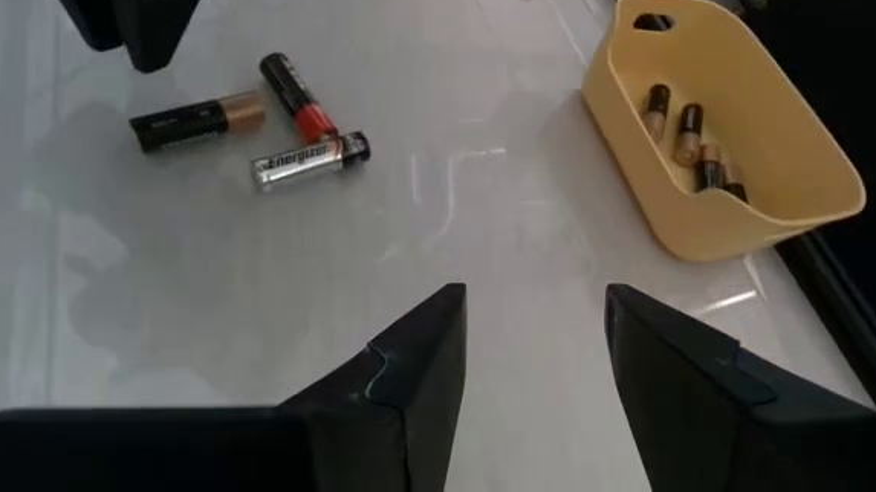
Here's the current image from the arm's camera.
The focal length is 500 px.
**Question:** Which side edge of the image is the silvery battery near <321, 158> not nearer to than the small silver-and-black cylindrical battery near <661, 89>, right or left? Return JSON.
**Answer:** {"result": "right"}

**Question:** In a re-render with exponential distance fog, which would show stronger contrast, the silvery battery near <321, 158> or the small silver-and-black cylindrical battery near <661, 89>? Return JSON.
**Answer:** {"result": "the silvery battery"}

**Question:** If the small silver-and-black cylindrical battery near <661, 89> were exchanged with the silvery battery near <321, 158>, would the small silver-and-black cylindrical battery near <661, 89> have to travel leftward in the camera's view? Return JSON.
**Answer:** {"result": "yes"}

